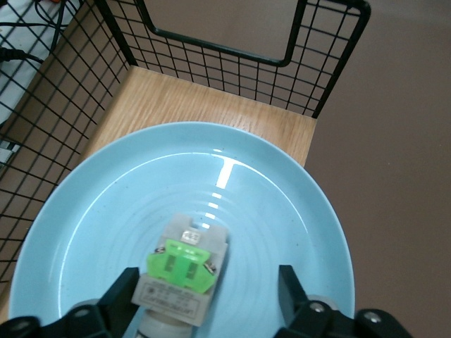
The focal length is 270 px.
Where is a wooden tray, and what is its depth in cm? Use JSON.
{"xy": [212, 110], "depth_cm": 20.4}
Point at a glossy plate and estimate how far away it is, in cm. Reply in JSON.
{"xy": [281, 204], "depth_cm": 17.5}
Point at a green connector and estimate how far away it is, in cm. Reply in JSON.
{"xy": [182, 274], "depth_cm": 14.3}
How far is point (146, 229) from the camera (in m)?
0.18
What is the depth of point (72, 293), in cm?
16.1
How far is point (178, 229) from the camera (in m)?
0.16
